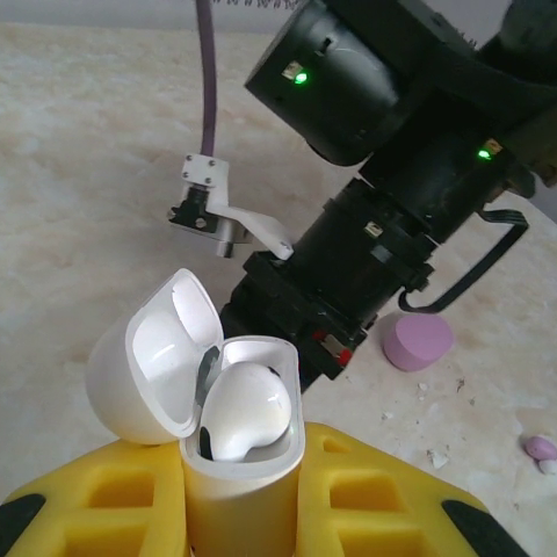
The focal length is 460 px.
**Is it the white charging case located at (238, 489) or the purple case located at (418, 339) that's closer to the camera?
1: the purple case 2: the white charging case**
2: the white charging case

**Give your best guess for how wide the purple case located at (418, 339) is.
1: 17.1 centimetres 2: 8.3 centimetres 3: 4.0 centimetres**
3: 4.0 centimetres

